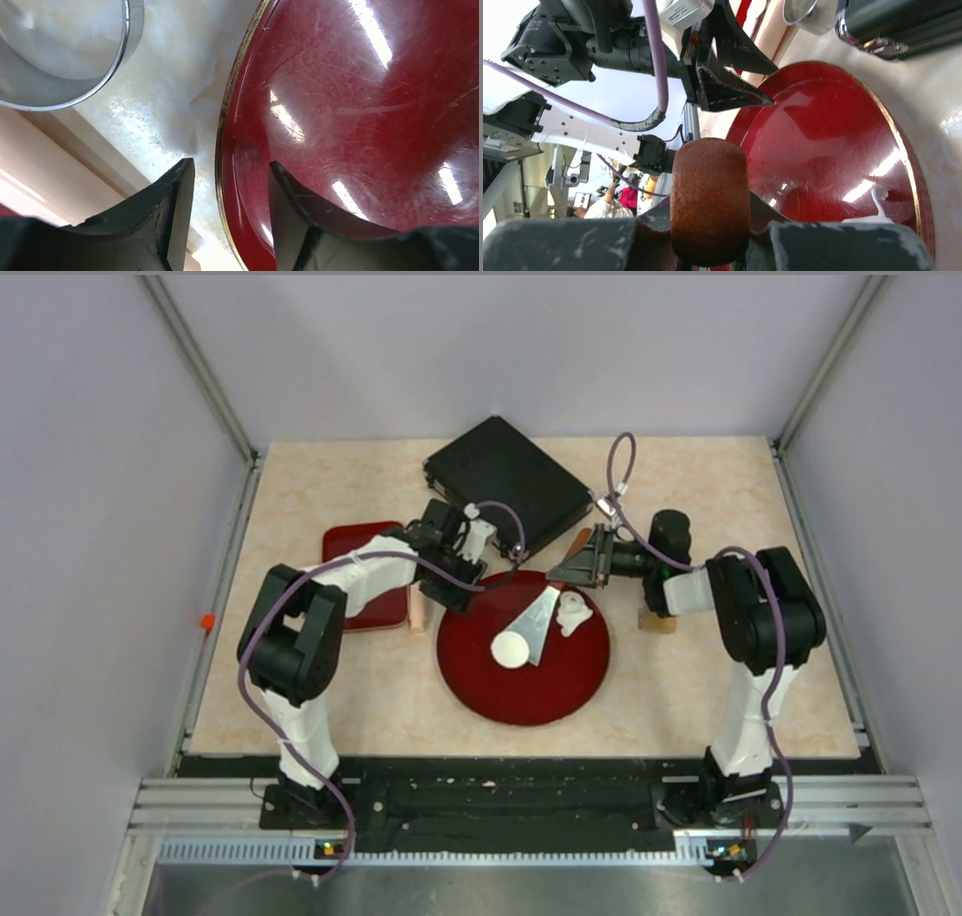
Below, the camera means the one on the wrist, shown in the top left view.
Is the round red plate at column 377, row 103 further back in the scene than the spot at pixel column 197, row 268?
no
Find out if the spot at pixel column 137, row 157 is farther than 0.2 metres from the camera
no
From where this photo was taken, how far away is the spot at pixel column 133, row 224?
7.0 centimetres
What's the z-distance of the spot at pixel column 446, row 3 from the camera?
13.2 centimetres
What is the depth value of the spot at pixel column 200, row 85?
14.2 centimetres
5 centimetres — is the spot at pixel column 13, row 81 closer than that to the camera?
no
